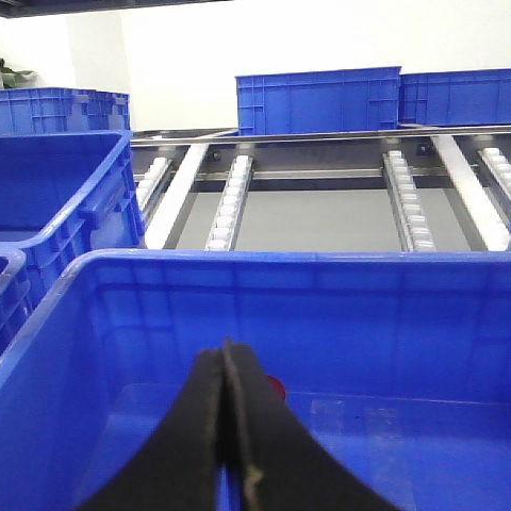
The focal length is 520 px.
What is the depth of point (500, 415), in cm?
46.5
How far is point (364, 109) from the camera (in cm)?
133.3
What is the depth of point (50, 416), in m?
0.401
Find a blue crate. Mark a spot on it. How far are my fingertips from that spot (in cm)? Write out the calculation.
Where the fingertips would meet: pixel (224, 385), depth ≈ 11.7 cm
Blue crate: pixel (348, 100), depth ≈ 133.0 cm
Ahead = object depth − fingertip depth = 133.0 − 11.7 = 121.3 cm
Right of the fingertips ≈ 32.3 cm
Down from the fingertips ≈ -39.7 cm
Distance = √(ahead² + right² + down²) = √(121.3² + 32.3² + (-39.7)²) = 131.7 cm
